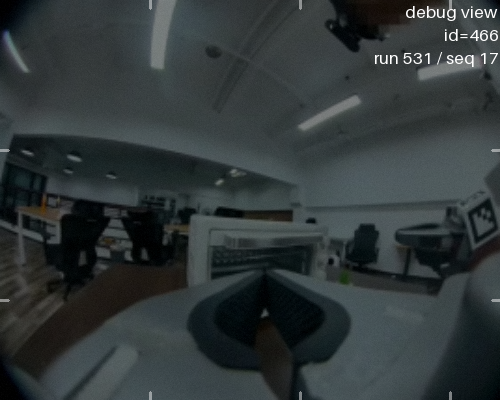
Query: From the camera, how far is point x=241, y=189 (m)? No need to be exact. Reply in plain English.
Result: The depth at point x=241, y=189 is 5.5 metres.
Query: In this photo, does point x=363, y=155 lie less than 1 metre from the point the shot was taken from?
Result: no
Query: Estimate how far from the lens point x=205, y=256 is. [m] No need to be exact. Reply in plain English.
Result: In this image, the depth of point x=205, y=256 is roughly 0.2 metres.
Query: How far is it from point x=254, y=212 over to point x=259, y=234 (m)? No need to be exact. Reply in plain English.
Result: Measured in 3D, the distance from point x=254, y=212 to point x=259, y=234 is 5.6 metres.
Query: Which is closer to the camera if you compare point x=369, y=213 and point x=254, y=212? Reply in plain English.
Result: In this photo, of point x=369, y=213 and point x=254, y=212, the one closer to the camera is point x=369, y=213.
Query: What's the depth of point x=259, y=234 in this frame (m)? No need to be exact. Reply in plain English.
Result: The camera sees point x=259, y=234 at a depth of 0.3 metres.
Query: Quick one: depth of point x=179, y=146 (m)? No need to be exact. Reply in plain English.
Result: The camera sees point x=179, y=146 at a depth of 2.4 metres.
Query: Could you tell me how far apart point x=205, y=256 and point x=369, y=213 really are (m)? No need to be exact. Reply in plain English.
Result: The Euclidean distance from point x=205, y=256 to point x=369, y=213 measures 3.2 metres.
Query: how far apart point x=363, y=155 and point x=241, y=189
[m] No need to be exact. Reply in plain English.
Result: Point x=363, y=155 and point x=241, y=189 are 4.3 metres apart.
